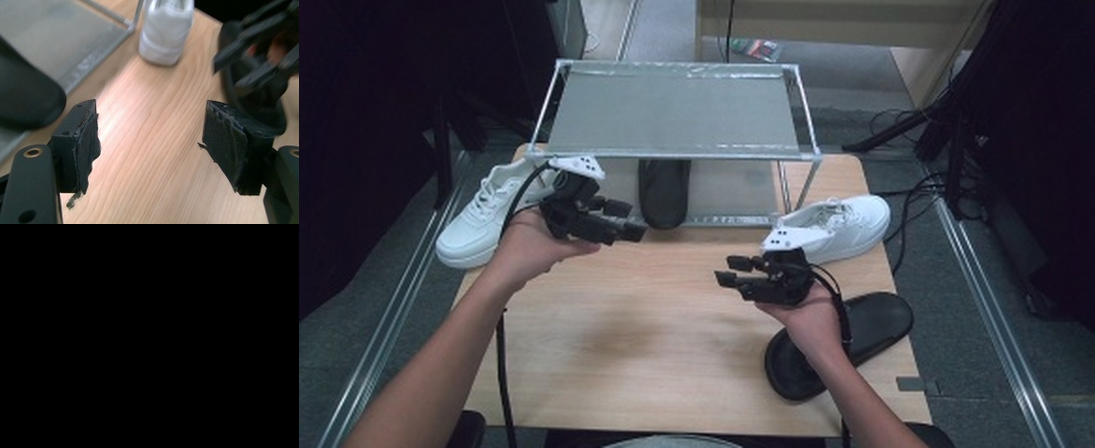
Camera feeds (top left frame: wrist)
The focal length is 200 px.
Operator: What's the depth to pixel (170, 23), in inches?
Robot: 12.5 in
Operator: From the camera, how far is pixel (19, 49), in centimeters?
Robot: 31.3 cm
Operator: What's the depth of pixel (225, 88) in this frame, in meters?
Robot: 0.389 m
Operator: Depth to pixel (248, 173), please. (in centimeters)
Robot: 7.9 cm
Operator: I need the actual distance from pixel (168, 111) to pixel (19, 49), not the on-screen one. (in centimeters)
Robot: 26.6 cm
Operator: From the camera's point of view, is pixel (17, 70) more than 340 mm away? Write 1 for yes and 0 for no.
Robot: 0
